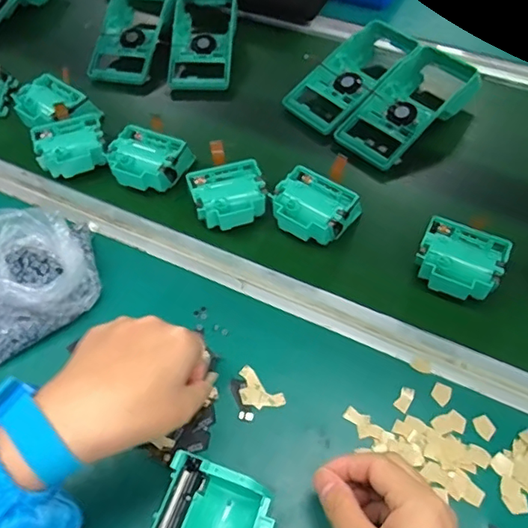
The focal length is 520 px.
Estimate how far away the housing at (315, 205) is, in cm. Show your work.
Opposite edges: (275, 186), (351, 225)
True span ≈ 8.7 cm
Span in pixels = √((351 - 275)² + (225 - 186)²) = 85 px
Depth = focal length × true span / span in pixels = 520 × 8.7 / 85 = 53.2 cm
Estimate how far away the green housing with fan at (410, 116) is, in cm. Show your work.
Opposite edges: (458, 59), (360, 158)
True span ≈ 16.5 cm
Span in pixels = √((458 - 360)² + (158 - 59)²) = 139 px
Depth = focal length × true span / span in pixels = 520 × 16.5 / 139 = 61.7 cm
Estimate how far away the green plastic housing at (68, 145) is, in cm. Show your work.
Opposite edges: (35, 156), (104, 140)
True span ≈ 8.0 cm
Span in pixels = √((104 - 35)² + (156 - 140)²) = 71 px
Depth = focal length × true span / span in pixels = 520 × 8.0 / 71 = 58.6 cm
